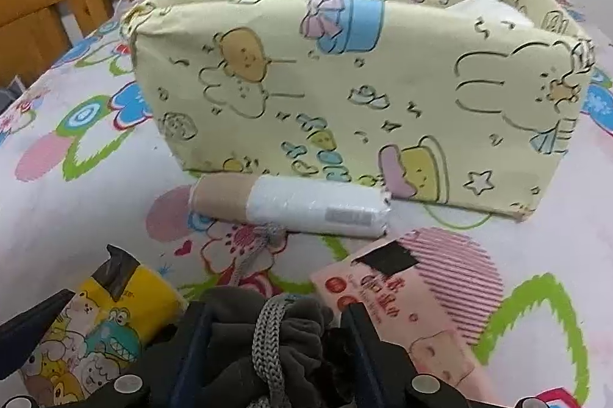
Does the plastic-wrapped roll at (x=292, y=206) measure less than 5 cm from side to side? Answer: Yep.
Distance between the pink tissue pack at (x=402, y=313) and the grey drawstring pouch at (x=280, y=362) please
I need it in centimeters. Answer: 6.0
For this photo, is the plastic-wrapped roll at (x=292, y=206) or the grey drawstring pouch at (x=280, y=362) closer to the camera? Answer: grey drawstring pouch
How distant is the yellow cartoon-print box at (x=341, y=94) from the plastic-wrapped roll at (x=292, y=206)? I need it in centimeters. Answer: 5.4
Say the depth of the yellow cartoon-print box at (x=341, y=94). I need it in centimeters. Answer: 13.6
